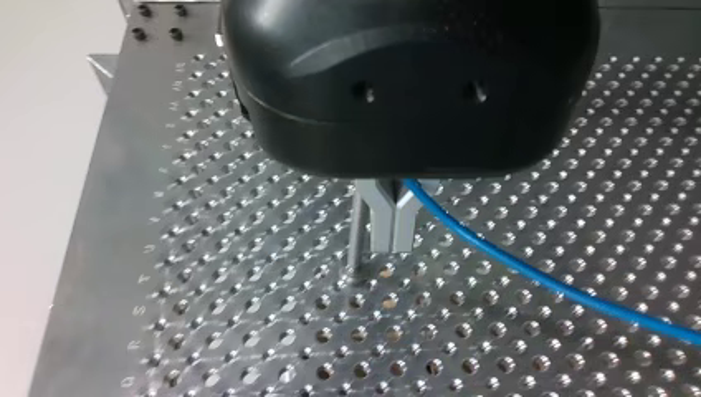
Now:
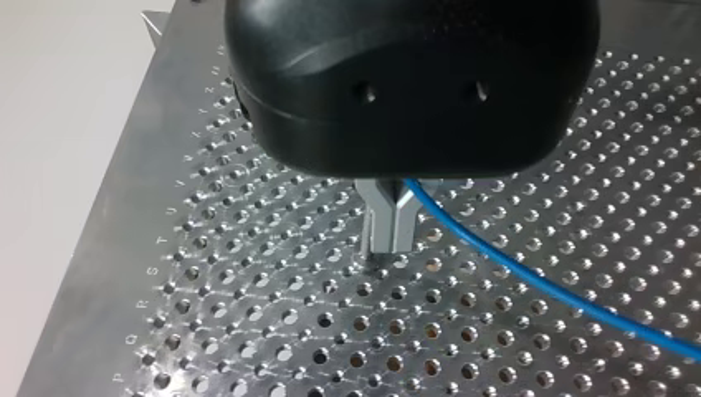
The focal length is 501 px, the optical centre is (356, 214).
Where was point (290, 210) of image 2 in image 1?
[271, 234]
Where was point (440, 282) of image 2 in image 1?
[428, 285]
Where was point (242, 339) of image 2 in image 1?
[242, 367]
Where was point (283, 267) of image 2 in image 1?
[272, 290]
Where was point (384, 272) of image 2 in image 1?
[373, 282]
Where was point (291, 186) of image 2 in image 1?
[269, 210]
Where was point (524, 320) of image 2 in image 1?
[512, 310]
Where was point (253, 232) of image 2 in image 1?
[237, 259]
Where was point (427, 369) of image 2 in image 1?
[429, 370]
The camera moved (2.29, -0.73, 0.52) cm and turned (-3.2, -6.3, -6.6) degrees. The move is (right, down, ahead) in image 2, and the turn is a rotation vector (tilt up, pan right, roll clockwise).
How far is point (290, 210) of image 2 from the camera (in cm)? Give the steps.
Same point in image 1: (271, 234)
Lens distortion: small
Without the rotation = (271, 234) rotated by (3.2, 6.3, 6.6) degrees = (327, 199)
Disparity in x = 327 - 290 = 37 px
Pixels from centre = 327 - 356 = -29 px
Depth = (focal length · move right - pixels from centre · move ahead) / disparity = (501 · 2.29 - (-29) · 0.52) / 37 = (1147.29 - (-15.08)) / 37 = 1162.37 / 37 = 31.4 cm
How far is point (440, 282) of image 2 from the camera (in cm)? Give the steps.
Same point in image 1: (428, 285)
Lens distortion: small
Without the rotation = (428, 285) rotated by (3.2, 6.3, 6.6) degrees = (477, 269)
Disparity in x = 477 - 440 = 37 px
Pixels from centre = 477 - 356 = 121 px
Depth = (focal length · move right - pixels from centre · move ahead) / disparity = (501 · 2.29 - 121 · 0.52) / 37 = (1147.29 - 62.92) / 37 = 1084.37 / 37 = 29.3 cm
